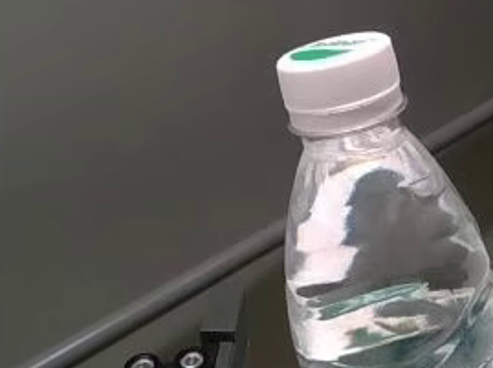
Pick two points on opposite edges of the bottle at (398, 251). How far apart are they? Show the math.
Real size ≈ 5.5 cm
Opposite edges: (284, 274), (480, 235)
Size in the image = √((480 - 284)² + (274 - 235)²) = 200 px
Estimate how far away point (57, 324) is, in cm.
74.7
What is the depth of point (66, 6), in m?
0.71
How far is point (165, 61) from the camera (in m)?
0.78
